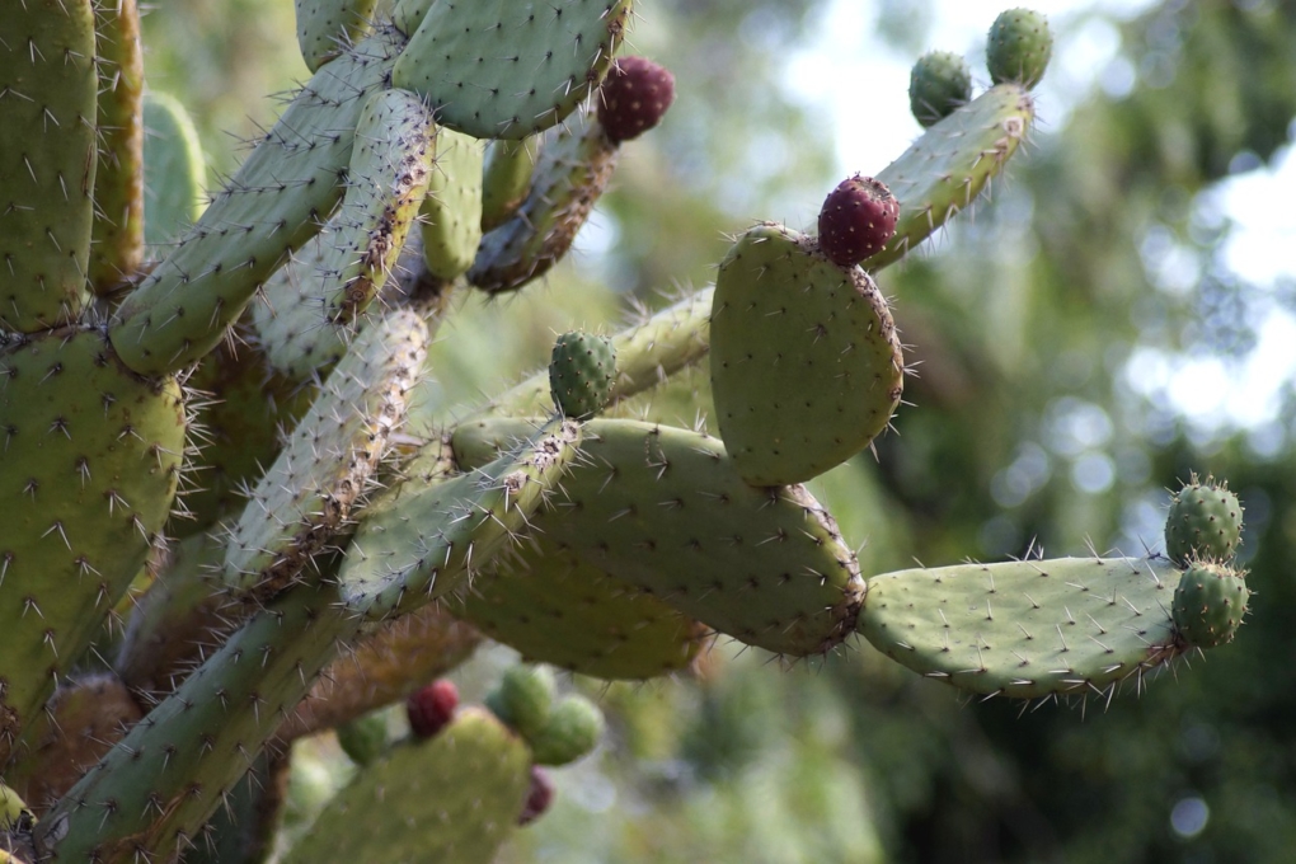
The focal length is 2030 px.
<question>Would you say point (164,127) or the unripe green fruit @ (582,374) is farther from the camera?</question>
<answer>Looks like point (164,127).</answer>
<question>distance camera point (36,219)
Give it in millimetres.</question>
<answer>Looks like 1124 mm.</answer>
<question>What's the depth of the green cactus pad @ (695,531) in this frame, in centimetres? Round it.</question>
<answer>117 cm, roughly.</answer>
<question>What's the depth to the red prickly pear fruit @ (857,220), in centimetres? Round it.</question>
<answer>The depth is 105 cm.</answer>
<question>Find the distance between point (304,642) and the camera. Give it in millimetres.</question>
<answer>1178 mm.</answer>
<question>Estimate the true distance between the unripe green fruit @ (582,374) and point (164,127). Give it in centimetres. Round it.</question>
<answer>Approximately 55 cm.</answer>
